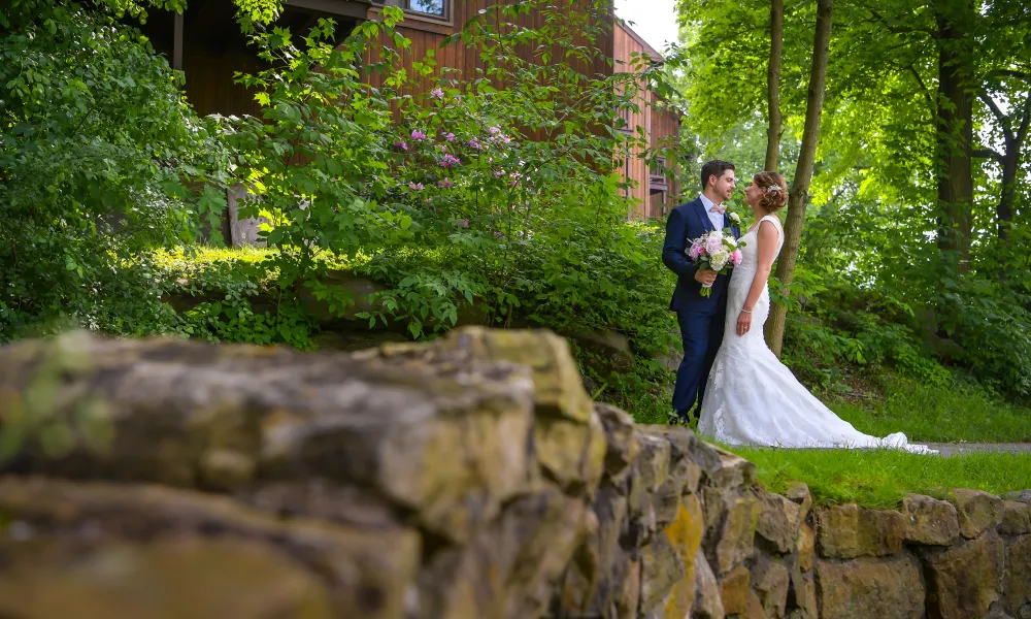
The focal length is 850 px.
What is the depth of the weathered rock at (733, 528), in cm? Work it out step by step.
Edge pixels: (751, 490), (719, 577)
Physical size ≈ 39.4 cm
Apparent size = sqrt((751 - 719)^2 + (577 - 490)^2) = 93 px
Distance = focal length * physical size / apparent size = 850 * 39.4 / 93 = 360.1 cm
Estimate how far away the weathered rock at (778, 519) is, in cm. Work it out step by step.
Edge pixels: (779, 494), (779, 553)
Physical size ≈ 28.4 cm
Apparent size = 553 - 494 = 59 px
Distance = focal length * physical size / apparent size = 850 * 28.4 / 59 = 409.2 cm
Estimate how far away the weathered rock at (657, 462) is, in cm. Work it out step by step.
Edge pixels: (649, 426), (654, 492)
Physical size ≈ 20.8 cm
Apparent size = sqrt((654 - 649)^2 + (492 - 426)^2) = 66 px
Distance = focal length * physical size / apparent size = 850 * 20.8 / 66 = 267.9 cm
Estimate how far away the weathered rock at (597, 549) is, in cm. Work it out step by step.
Edge pixels: (601, 487), (590, 618)
Physical size ≈ 33.0 cm
Apparent size = sqrt((601 - 590)^2 + (618 - 487)^2) = 131 px
Distance = focal length * physical size / apparent size = 850 * 33.0 / 131 = 214.1 cm
